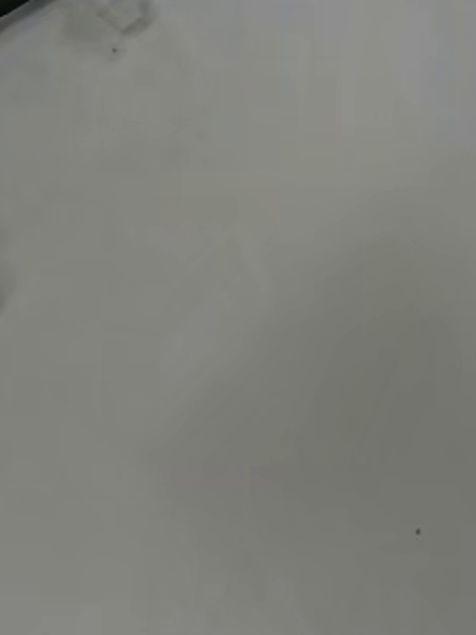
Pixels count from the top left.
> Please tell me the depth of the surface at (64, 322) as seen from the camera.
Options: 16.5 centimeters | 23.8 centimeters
23.8 centimeters
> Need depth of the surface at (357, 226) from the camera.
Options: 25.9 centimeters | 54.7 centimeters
25.9 centimeters
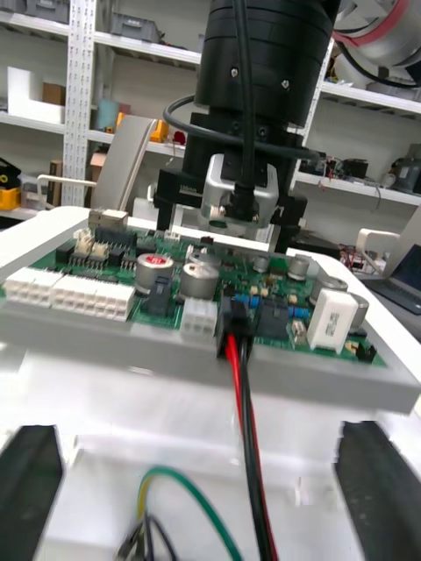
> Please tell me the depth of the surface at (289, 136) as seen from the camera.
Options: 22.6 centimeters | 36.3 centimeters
22.6 centimeters
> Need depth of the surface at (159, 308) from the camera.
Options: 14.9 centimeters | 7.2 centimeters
14.9 centimeters
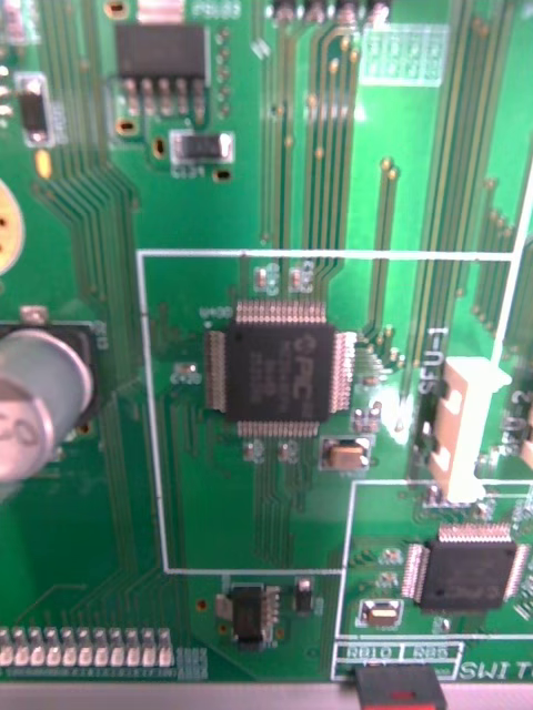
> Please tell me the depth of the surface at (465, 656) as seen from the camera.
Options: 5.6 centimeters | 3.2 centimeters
5.6 centimeters
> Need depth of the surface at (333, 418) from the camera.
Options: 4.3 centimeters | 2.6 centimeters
4.3 centimeters
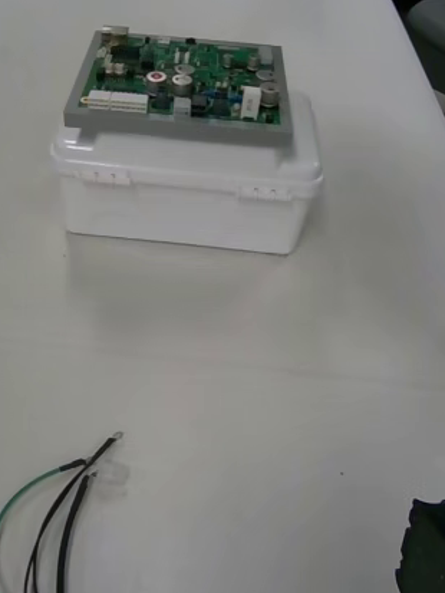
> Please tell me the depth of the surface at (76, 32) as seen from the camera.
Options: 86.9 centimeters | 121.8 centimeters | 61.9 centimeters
86.9 centimeters
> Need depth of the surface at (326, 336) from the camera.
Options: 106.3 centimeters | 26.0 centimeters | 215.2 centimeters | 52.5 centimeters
52.5 centimeters
